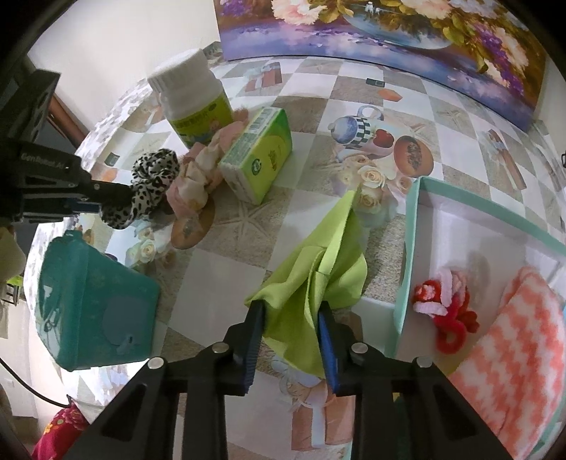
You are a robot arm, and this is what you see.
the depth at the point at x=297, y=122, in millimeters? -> Looks like 192 millimeters.
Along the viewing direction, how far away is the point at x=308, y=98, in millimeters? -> Roughly 205 millimeters from the viewpoint.
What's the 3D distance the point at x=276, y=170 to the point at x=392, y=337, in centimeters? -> Approximately 14.3 centimeters.
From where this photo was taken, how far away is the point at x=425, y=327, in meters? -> Maybe 0.114 meters.
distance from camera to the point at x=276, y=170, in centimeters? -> 16.2 centimeters, roughly.
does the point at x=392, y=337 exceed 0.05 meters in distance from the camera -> yes
